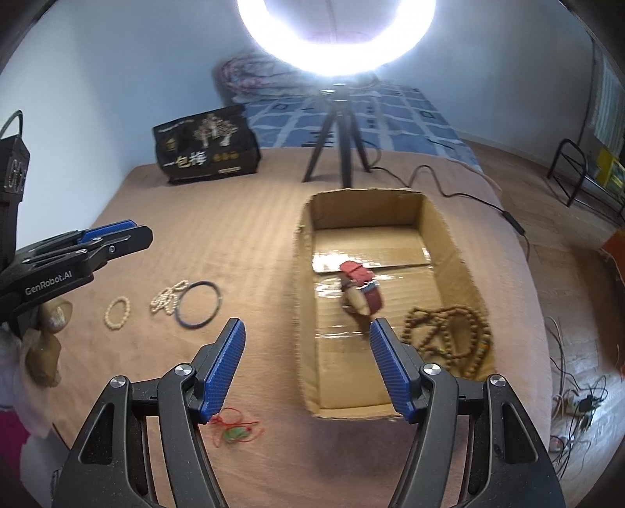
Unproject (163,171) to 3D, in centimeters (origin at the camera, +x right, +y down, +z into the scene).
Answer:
(-33.5, -20.6, 46.2)

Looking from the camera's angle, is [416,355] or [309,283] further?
[309,283]

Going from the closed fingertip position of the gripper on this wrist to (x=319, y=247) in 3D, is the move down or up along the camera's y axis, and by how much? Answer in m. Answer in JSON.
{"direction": "up", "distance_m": 0.052}

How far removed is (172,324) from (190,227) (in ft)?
0.61

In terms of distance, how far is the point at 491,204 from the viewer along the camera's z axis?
361 millimetres

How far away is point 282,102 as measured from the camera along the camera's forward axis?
2.839 ft

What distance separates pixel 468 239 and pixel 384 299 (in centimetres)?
18.7

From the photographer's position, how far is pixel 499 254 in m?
0.29

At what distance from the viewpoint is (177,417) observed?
5.1 centimetres

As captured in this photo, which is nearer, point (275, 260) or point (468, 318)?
point (468, 318)

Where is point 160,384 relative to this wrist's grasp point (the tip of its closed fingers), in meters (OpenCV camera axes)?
(-0.051, 0.006, -0.066)

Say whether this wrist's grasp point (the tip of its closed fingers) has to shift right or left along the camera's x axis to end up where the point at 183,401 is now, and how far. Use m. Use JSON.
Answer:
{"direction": "left", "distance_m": 0.040}

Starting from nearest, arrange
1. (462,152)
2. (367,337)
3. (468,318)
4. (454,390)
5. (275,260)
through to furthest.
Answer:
(454,390) < (468,318) < (367,337) < (275,260) < (462,152)

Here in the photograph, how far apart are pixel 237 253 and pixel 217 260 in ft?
0.11

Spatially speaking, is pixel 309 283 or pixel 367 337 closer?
pixel 367 337

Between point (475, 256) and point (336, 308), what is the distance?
229mm

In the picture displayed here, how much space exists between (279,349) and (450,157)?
0.58 m

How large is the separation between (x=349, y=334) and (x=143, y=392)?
213 mm

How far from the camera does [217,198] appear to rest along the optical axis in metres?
0.43

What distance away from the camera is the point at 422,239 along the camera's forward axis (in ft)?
1.02

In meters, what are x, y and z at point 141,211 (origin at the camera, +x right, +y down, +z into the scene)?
(-0.376, -0.110, 0.448)

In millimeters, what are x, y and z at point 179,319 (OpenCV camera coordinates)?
(-169, 78, 280)

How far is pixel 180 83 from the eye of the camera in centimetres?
66.1

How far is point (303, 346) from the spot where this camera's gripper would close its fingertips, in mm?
76

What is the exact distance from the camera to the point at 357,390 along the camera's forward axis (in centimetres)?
20.6

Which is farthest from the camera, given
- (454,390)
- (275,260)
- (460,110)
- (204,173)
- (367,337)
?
(460,110)

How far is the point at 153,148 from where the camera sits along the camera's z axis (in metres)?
0.65
